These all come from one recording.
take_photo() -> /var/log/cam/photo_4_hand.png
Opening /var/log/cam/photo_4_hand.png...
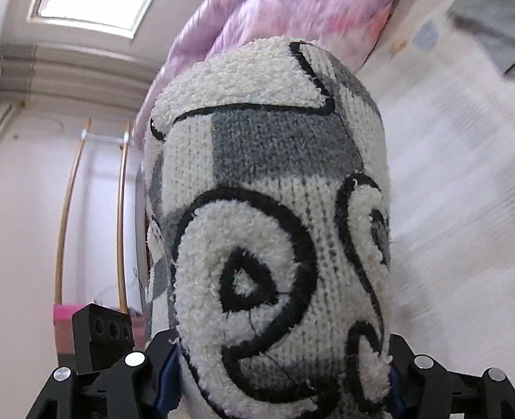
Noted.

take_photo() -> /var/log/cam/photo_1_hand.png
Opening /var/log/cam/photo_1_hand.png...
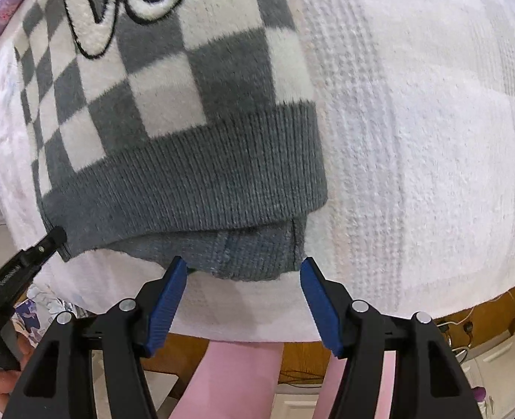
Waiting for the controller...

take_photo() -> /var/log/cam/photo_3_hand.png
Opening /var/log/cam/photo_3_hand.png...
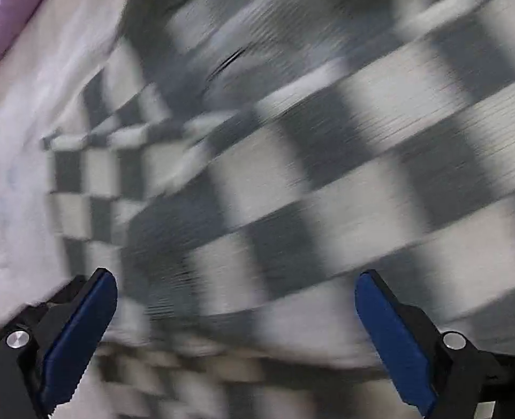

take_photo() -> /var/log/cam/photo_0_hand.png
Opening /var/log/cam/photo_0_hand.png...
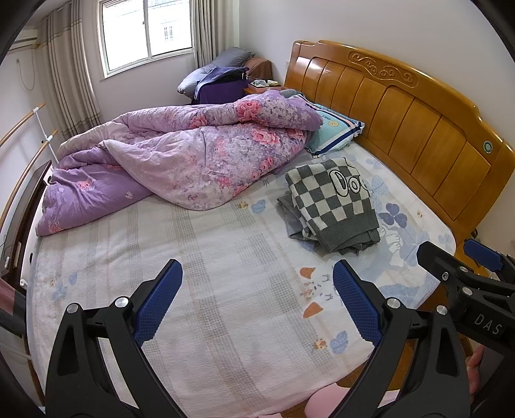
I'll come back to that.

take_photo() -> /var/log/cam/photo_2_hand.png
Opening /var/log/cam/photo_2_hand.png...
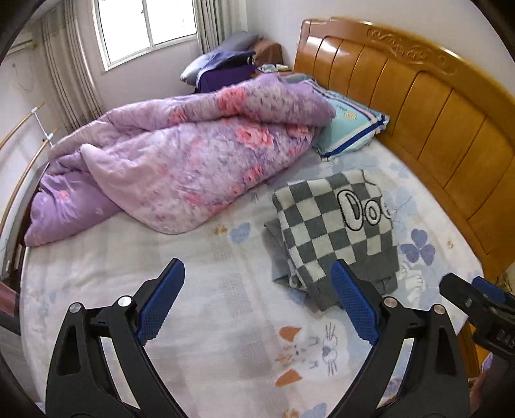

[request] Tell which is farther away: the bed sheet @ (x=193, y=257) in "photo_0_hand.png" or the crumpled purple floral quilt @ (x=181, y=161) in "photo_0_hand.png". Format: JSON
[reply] {"result": "crumpled purple floral quilt"}
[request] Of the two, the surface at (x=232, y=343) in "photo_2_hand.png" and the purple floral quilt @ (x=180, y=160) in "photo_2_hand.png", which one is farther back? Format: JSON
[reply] {"result": "purple floral quilt @ (x=180, y=160) in \"photo_2_hand.png\""}
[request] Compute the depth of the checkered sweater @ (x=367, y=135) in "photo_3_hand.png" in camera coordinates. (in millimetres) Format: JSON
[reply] {"result_mm": 181}
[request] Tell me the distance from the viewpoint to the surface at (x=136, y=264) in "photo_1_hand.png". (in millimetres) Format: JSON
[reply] {"result_mm": 270}
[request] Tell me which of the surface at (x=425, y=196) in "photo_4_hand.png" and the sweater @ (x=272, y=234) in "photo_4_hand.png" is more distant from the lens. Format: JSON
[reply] {"result": "surface at (x=425, y=196) in \"photo_4_hand.png\""}
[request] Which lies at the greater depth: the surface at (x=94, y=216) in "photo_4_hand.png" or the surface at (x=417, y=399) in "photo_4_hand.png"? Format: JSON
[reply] {"result": "surface at (x=94, y=216) in \"photo_4_hand.png\""}
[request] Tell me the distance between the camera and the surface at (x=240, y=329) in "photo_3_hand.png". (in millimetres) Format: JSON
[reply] {"result_mm": 234}
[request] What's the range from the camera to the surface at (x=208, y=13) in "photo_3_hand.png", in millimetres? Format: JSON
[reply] {"result_mm": 235}
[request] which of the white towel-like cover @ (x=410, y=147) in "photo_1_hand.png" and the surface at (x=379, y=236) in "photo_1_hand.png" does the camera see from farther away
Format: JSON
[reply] {"result": "surface at (x=379, y=236) in \"photo_1_hand.png\""}
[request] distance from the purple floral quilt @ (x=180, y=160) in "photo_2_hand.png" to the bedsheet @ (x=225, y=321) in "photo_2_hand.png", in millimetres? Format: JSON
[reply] {"result_mm": 419}
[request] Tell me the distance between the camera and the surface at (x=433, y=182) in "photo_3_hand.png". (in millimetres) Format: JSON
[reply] {"result_mm": 163}
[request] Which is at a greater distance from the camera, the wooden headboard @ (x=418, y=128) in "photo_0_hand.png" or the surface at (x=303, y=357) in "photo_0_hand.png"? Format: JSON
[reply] {"result": "wooden headboard @ (x=418, y=128) in \"photo_0_hand.png\""}
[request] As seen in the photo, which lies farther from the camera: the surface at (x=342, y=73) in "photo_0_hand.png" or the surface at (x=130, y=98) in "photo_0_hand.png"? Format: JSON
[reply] {"result": "surface at (x=130, y=98) in \"photo_0_hand.png\""}
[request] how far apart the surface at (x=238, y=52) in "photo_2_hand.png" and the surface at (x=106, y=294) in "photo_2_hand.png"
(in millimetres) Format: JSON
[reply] {"result_mm": 2258}
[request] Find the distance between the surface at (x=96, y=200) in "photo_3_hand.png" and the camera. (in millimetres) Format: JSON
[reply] {"result_mm": 316}
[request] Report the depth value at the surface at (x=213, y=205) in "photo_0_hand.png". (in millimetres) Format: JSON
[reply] {"result_mm": 686}
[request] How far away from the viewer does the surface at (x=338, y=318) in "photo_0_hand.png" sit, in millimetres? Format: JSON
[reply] {"result_mm": 430}
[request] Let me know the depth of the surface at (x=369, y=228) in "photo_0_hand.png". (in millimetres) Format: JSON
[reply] {"result_mm": 596}
